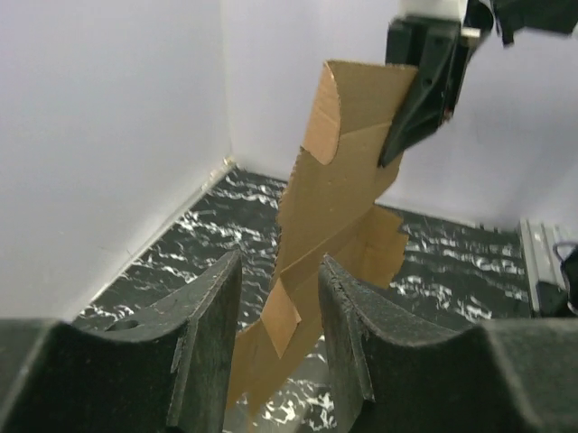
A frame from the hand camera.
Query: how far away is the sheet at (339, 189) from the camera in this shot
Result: 26.7 centimeters.
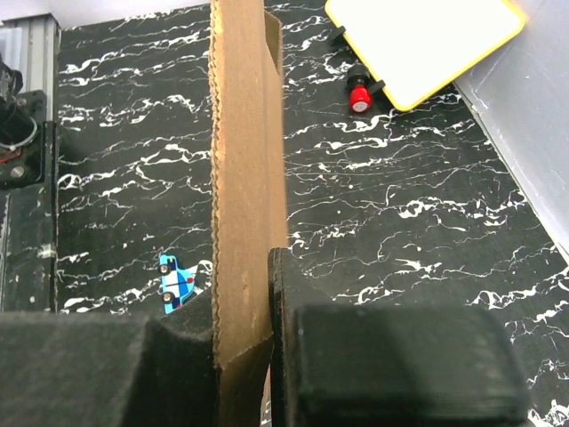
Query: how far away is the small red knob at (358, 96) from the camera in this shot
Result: 58.2 centimeters.
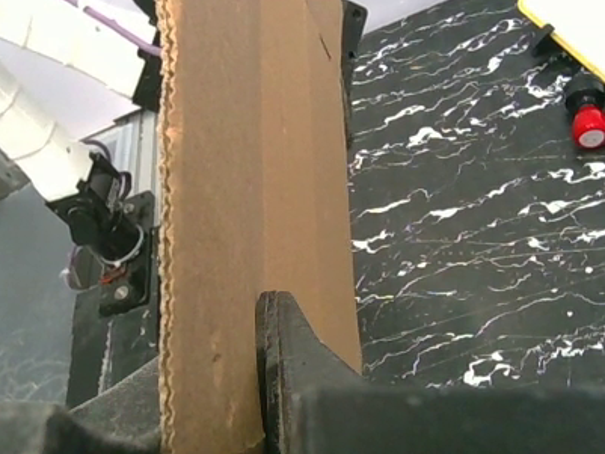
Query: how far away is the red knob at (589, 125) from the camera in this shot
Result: 60.4 centimeters.
